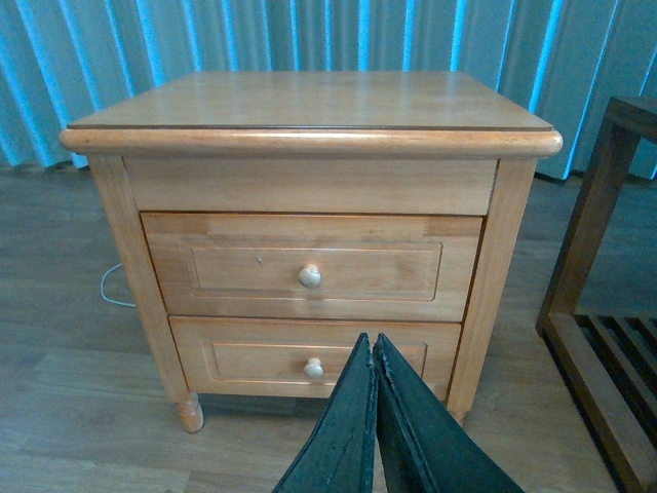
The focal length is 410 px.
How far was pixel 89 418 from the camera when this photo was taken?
2.249ft

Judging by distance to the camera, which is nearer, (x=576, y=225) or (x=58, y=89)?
(x=576, y=225)

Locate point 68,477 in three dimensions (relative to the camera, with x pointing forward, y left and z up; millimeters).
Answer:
(602, 388, -335)

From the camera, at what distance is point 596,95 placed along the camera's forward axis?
4.613 ft

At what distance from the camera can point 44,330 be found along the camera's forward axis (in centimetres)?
87.4

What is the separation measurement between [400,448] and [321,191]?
1.188 feet

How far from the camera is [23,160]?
1.775 metres

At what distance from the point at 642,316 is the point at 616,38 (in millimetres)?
1016

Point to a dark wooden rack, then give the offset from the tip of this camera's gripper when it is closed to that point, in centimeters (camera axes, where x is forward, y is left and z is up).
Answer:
(568,337), offset (64.5, -43.2, -13.5)

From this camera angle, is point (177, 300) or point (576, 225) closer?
point (177, 300)

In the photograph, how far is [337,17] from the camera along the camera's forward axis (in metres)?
1.361

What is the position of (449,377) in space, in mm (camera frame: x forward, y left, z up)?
(558, -164, -172)

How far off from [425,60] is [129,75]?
1.064m

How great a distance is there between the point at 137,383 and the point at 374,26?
1.277m

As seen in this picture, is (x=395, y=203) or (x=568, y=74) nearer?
(x=395, y=203)

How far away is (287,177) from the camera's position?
408 millimetres

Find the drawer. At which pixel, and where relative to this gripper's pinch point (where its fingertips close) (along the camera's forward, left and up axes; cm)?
[309,269], offset (35.6, 3.0, 0.2)

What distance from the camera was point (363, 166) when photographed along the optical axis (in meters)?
0.399

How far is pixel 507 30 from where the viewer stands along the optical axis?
4.404 ft
